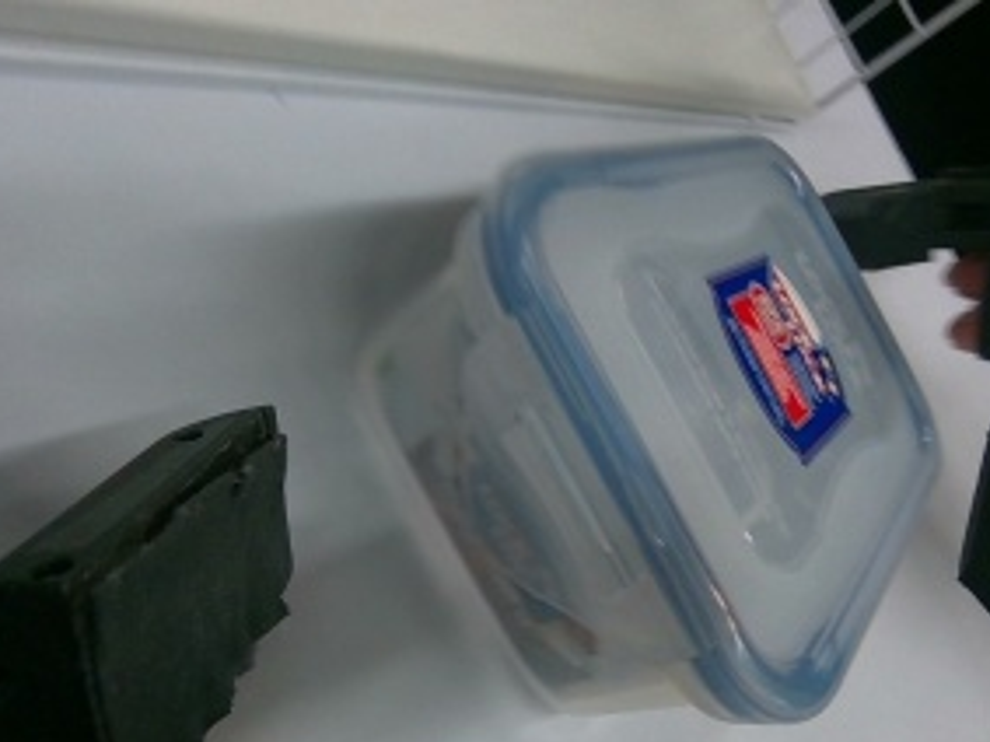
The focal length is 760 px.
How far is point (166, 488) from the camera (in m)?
0.074
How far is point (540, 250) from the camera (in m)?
0.107
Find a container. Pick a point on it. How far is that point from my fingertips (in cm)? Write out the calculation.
Where the fingertips would meet: pixel (621, 470), depth ≈ 11.4 cm
Container: pixel (673, 421), depth ≈ 11.3 cm
Ahead = object depth - fingertip depth = 11.3 - 11.4 = -0.1 cm
Right of the fingertips ≈ 0.8 cm
Down from the fingertips ≈ -0.7 cm
Total distance = √(ahead² + right² + down²) = √((-0.1)² + 0.8² + (-0.7)²) = 1.1 cm
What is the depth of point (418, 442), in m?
0.136
